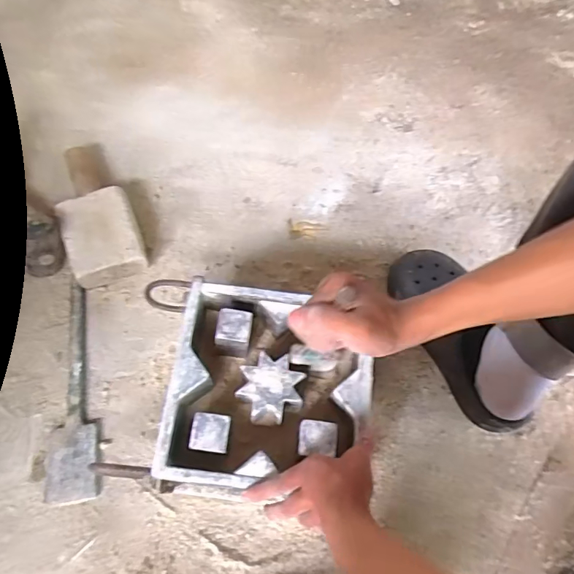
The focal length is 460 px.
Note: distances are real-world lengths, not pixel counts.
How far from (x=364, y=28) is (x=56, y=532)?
3.286 ft

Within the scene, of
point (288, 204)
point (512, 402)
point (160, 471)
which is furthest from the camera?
point (288, 204)

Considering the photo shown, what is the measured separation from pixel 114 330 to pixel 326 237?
35.4 centimetres

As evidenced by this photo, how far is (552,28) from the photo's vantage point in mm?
974

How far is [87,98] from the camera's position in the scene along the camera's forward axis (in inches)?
33.04

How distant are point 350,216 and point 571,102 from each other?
19.63 inches

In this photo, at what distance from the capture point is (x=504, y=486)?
1.959 feet

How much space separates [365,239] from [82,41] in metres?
0.697

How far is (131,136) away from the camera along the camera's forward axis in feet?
2.668

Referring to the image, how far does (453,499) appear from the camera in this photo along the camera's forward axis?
593 millimetres

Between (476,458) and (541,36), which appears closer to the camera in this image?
(476,458)

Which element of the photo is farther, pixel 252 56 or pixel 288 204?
pixel 252 56

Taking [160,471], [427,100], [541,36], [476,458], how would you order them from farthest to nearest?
1. [541,36]
2. [427,100]
3. [476,458]
4. [160,471]

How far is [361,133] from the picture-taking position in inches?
32.16

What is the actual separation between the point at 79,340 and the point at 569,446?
2.285ft

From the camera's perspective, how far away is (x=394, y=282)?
0.673 metres

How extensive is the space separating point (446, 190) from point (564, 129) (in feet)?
0.886

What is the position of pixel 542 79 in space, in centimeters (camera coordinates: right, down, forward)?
(49.4, -40.2, 89.3)

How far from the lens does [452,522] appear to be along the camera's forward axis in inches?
22.85

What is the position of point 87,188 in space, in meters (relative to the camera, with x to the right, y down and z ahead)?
(-0.316, -0.157, 0.729)

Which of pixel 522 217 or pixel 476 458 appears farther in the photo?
pixel 522 217

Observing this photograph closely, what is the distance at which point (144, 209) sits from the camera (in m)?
0.764

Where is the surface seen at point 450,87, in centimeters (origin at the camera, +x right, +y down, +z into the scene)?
(30.9, -37.7, 87.4)
